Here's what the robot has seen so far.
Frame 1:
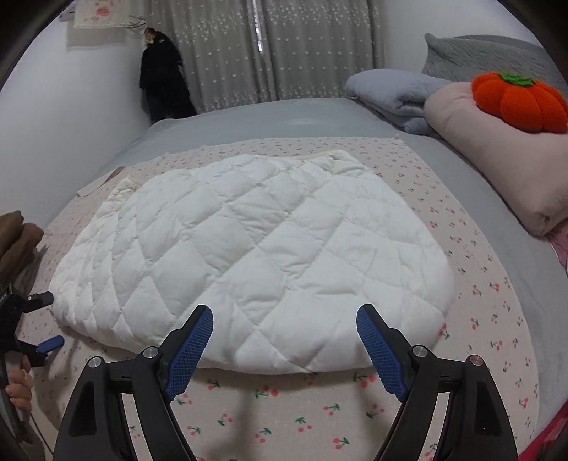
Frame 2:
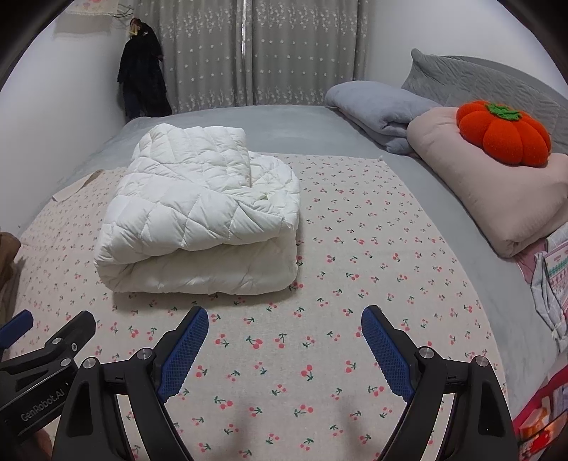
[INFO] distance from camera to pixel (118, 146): 0.685 metres
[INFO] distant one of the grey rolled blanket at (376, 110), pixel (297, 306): the grey rolled blanket at (376, 110)
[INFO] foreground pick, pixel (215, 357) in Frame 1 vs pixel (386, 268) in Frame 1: pixel (215, 357) in Frame 1
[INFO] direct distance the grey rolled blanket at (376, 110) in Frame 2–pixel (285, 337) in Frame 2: 0.763 metres
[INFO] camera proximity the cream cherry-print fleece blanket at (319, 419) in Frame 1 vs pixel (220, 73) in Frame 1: the cream cherry-print fleece blanket at (319, 419) in Frame 1
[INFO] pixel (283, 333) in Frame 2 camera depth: 0.205 metres
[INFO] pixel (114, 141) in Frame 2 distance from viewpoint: 0.766 metres
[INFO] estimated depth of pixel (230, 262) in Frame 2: 0.210 metres
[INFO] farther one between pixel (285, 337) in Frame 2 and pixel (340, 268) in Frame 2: pixel (340, 268) in Frame 2
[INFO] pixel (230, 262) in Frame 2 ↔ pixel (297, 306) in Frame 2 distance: 0.082 metres
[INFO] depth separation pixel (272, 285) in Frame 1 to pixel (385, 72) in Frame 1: 0.560 metres
